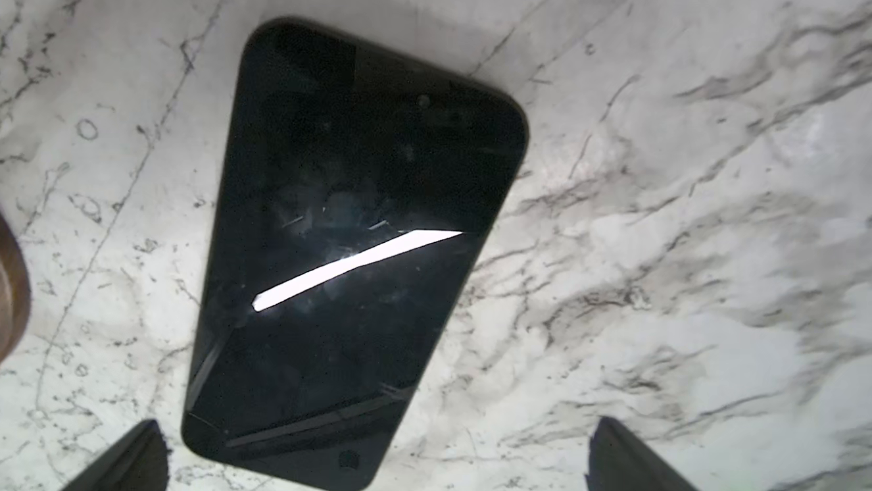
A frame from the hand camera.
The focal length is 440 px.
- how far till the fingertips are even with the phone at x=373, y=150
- around 0.047 m
